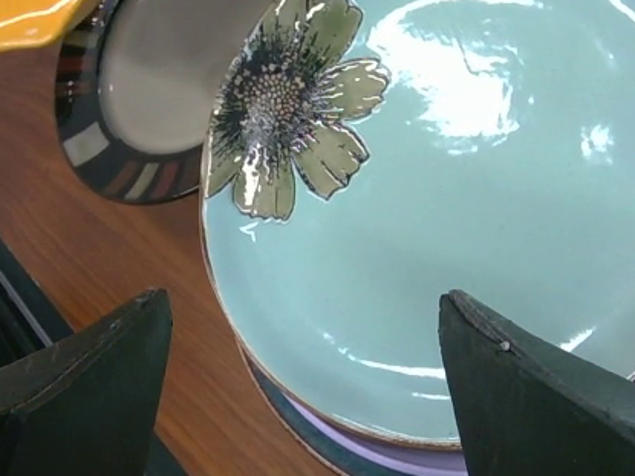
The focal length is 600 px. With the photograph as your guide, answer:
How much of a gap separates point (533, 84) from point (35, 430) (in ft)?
0.608

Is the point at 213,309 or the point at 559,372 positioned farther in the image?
the point at 213,309

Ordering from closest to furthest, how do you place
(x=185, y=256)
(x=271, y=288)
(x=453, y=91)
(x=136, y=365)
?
(x=136, y=365) → (x=453, y=91) → (x=271, y=288) → (x=185, y=256)

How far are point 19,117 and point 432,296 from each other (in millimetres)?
530

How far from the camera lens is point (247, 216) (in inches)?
10.02

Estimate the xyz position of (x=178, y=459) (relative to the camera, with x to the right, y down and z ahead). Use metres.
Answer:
(-0.083, 0.132, 0.357)

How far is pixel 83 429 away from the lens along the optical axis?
0.092 metres

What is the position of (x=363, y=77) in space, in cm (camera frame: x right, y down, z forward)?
(1.8, -6.5, 24.2)

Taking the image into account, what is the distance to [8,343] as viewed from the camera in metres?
0.487

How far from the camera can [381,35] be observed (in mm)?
239

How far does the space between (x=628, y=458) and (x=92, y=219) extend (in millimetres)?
458

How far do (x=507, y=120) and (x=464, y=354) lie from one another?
0.110 meters

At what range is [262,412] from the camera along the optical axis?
0.326 meters

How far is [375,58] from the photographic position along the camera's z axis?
0.786 feet

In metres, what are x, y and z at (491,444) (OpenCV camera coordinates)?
(0.031, 0.037, 0.107)

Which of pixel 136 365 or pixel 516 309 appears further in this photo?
pixel 516 309

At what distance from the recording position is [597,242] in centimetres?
18.4

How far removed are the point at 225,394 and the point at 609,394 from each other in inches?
11.32

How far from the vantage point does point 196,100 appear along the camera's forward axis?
348 mm

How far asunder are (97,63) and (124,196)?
117mm

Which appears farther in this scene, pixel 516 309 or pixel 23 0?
pixel 23 0

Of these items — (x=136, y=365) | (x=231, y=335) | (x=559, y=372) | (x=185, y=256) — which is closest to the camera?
(x=559, y=372)

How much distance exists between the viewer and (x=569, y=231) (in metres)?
0.189
